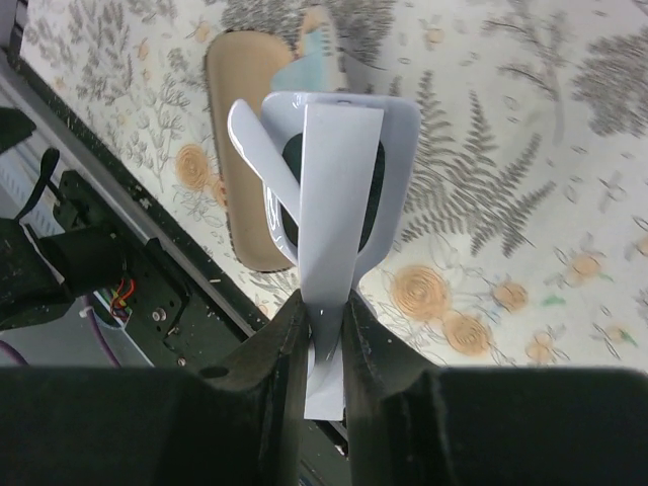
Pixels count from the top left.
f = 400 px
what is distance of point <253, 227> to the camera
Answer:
Around 272 mm
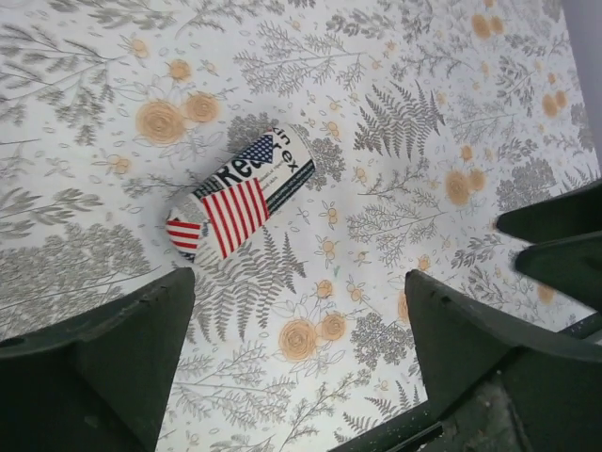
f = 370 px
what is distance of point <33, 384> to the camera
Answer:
Around 61 mm
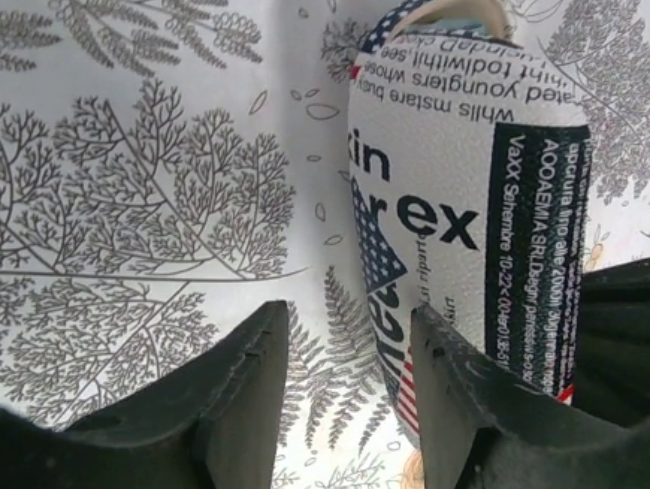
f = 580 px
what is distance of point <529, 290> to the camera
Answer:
Around 128 mm
